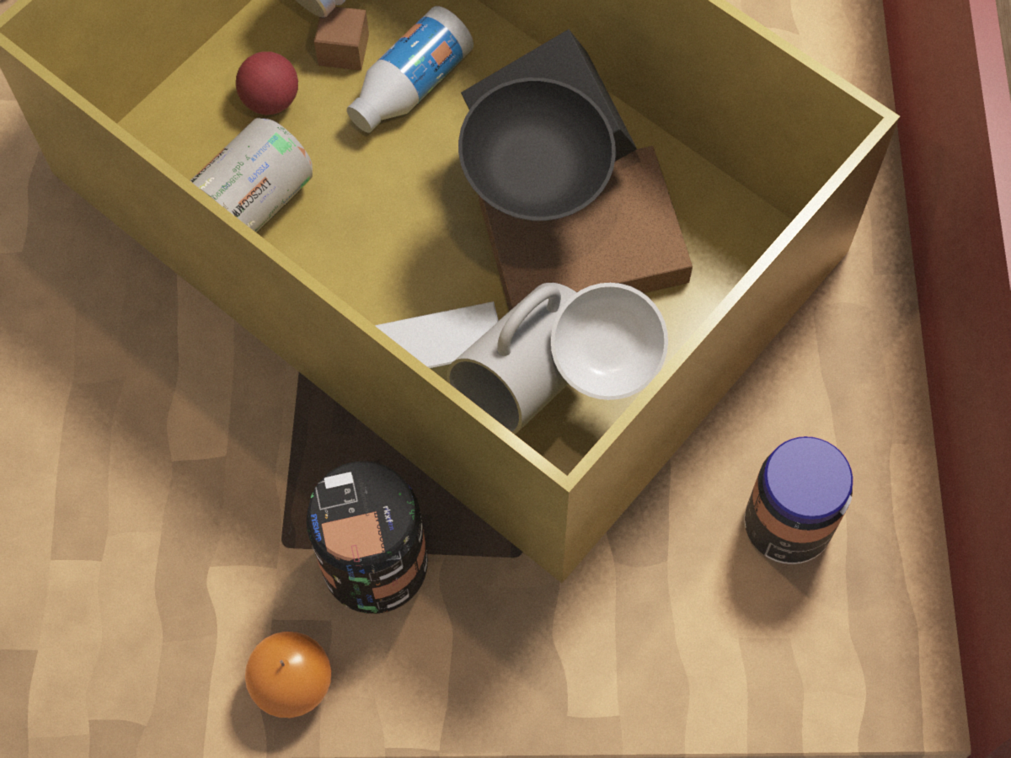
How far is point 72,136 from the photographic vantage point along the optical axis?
138.6 cm

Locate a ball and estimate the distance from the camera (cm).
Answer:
(266, 82), 150.8 cm

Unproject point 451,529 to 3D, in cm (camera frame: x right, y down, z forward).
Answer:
(-4.5, 12.4, 139.5)

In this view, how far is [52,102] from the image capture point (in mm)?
1348

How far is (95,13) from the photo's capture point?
4.671ft

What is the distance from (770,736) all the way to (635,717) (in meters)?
0.106

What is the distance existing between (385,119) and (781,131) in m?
0.371

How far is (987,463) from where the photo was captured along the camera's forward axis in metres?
1.265

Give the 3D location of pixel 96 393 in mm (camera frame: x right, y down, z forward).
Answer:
(-351, 13, 1448)

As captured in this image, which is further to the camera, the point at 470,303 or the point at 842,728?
the point at 470,303

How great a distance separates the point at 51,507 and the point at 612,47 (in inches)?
24.69

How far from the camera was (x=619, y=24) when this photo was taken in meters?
1.460

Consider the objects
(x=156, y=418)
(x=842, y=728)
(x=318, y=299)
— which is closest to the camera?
(x=318, y=299)

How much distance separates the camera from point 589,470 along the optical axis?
3.887 feet

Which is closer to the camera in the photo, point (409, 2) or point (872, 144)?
point (872, 144)

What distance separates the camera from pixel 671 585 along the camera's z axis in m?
1.375

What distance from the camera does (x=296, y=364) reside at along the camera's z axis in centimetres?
144.1

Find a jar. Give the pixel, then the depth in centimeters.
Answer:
(799,499), 128.6 centimeters

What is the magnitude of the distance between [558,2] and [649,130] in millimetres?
144
